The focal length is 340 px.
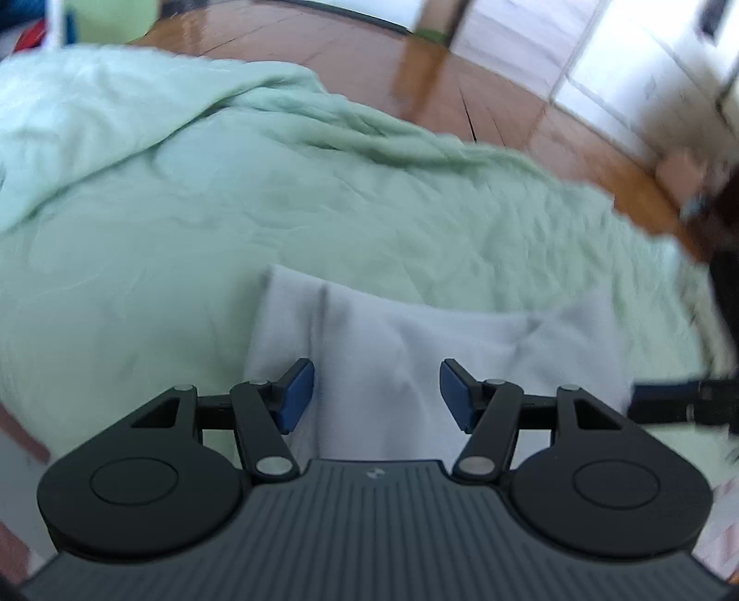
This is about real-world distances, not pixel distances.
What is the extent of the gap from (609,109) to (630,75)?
0.205 metres

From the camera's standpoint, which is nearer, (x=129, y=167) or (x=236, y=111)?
(x=129, y=167)

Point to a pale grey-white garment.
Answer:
(416,342)

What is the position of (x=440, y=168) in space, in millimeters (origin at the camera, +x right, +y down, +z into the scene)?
(68, -141, 333)

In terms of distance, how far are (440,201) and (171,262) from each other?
22.5cm

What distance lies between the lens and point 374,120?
330 mm

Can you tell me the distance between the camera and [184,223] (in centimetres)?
18.4

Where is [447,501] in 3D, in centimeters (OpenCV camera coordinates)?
(1.3, 3.4, 5.2)

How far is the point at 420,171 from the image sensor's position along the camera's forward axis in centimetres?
31.8

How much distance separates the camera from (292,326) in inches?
6.46

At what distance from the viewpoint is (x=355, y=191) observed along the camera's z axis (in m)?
0.267

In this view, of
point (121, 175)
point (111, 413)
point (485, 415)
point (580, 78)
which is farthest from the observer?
point (580, 78)

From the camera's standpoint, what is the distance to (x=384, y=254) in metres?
0.233

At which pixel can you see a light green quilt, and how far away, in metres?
[185, 194], 0.200 metres

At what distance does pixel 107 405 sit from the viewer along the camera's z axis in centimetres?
12.5

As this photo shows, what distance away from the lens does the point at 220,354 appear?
0.509ft

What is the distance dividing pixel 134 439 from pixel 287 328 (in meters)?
0.104

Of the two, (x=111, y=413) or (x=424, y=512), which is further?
(x=111, y=413)

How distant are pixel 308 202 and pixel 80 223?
0.163 metres
